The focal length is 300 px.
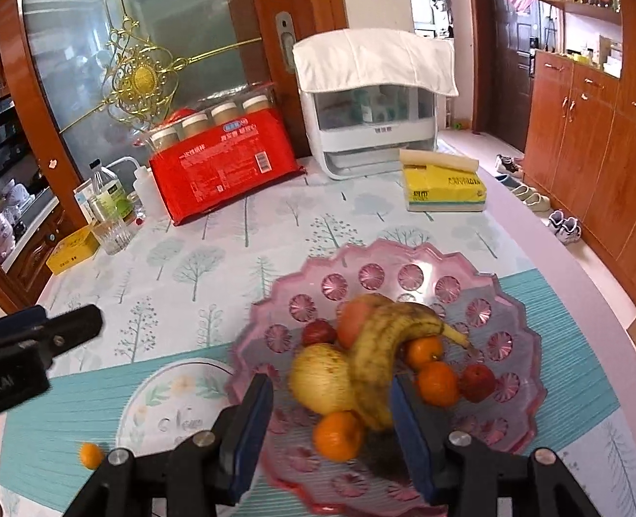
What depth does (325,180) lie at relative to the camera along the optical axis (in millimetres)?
613

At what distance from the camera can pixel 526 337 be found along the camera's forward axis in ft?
0.70

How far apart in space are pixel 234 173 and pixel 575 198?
1.96 m

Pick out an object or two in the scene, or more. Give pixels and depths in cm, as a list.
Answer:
- pink scalloped bowl (516, 308): 23.6 cm
- spotted banana (378, 351): 20.0 cm
- yellow pear-like fruit (319, 381): 22.4 cm

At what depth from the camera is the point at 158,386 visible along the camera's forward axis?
0.32 m

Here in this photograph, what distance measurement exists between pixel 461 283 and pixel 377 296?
95 mm

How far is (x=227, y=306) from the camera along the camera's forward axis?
0.40 metres

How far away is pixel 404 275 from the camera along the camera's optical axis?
12.78 inches

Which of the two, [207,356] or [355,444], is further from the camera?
[207,356]

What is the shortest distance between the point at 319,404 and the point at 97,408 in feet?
1.09

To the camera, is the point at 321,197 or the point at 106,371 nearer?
the point at 106,371

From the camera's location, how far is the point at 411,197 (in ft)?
1.53

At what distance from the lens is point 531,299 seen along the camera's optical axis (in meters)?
0.32

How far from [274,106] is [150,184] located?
331 mm

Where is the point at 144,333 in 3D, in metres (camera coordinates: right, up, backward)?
(-0.261, -0.102, -0.387)

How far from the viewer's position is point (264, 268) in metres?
0.44

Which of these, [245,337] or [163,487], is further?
[245,337]

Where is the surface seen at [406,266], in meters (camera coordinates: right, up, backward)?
(0.097, -0.007, -0.324)
